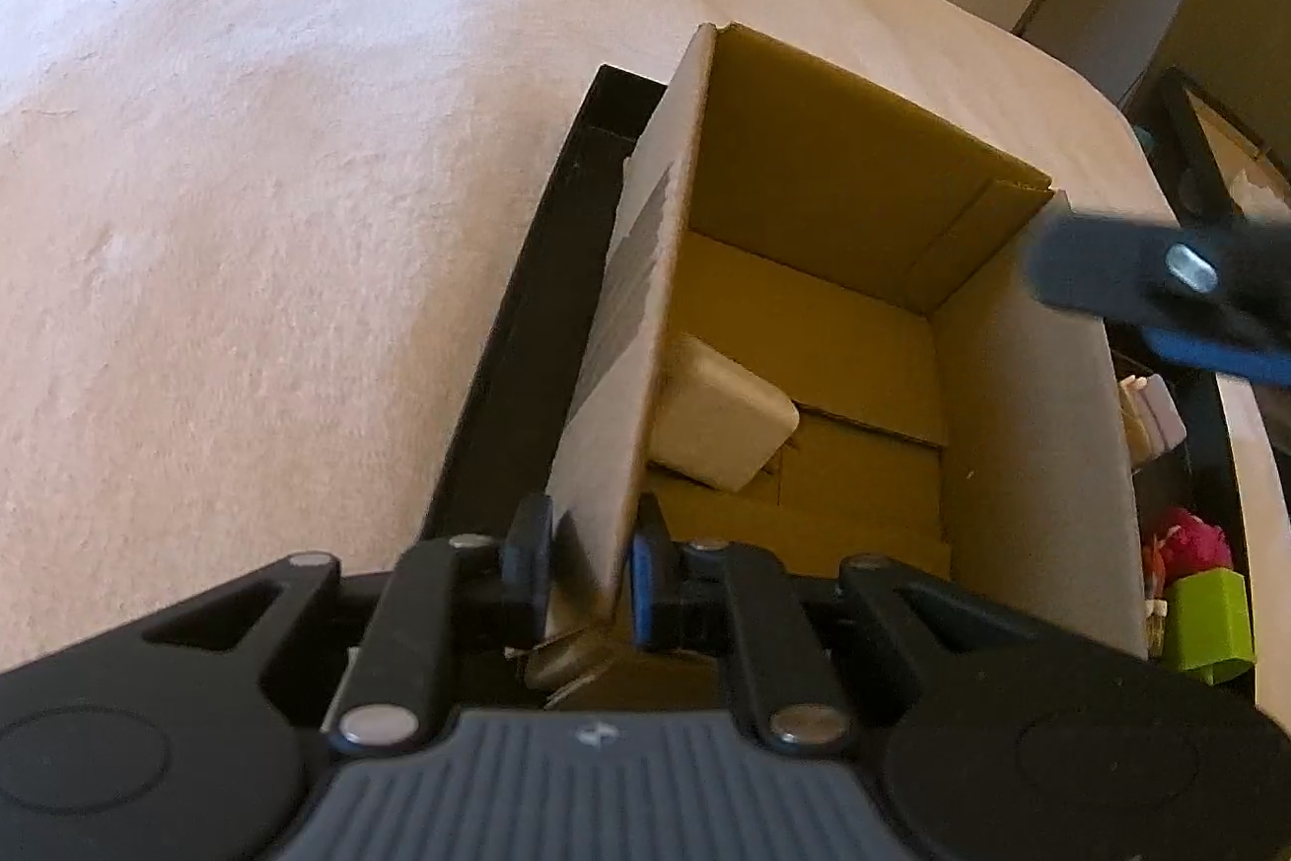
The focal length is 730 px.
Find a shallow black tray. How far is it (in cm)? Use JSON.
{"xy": [505, 349], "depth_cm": 24.8}
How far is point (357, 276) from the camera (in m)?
0.253
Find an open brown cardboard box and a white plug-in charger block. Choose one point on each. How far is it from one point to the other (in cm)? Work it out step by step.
Open brown cardboard box: pixel (1038, 428), depth ≈ 22.0 cm
White plug-in charger block: pixel (722, 413), depth ≈ 21.6 cm
Difference across the image ≈ 11.7 cm
Depth difference = 22.0 - 21.6 = 0.4 cm
Total distance = sqrt(difference across the image^2 + depth difference^2) = sqrt(11.7^2 + 0.4^2) = 11.7 cm
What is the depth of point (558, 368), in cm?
25.1
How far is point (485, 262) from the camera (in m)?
0.272
